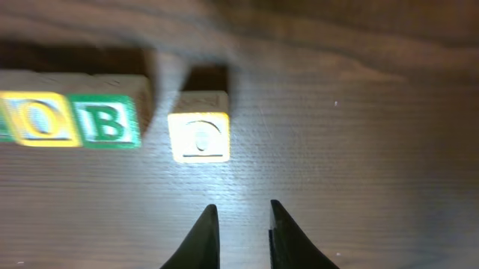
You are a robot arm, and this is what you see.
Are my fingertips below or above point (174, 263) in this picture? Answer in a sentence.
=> The fingertips appear above point (174, 263) in the picture.
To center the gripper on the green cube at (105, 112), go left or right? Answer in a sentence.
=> To bring the tool in line with the green cube at (105, 112), nudge it left.
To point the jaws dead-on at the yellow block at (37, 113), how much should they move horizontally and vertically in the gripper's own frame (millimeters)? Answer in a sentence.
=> To line the gripper up with the yellow block at (37, 113) in its own frame, it should move 95 mm to the left and 32 mm up.
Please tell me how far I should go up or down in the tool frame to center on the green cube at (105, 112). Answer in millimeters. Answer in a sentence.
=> The up/down move of the end effector in its own frame that lines it up with the green cube at (105, 112) is 32 mm up.
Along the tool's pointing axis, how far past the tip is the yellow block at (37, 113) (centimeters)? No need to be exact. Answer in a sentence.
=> Counting only the direction the gripper points, the yellow block at (37, 113) is ahead of the jaw tips by 4 cm.
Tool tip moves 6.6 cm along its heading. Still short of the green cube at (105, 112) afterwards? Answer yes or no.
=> no
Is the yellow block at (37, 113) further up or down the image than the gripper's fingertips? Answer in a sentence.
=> The yellow block at (37, 113) is further up in the image.
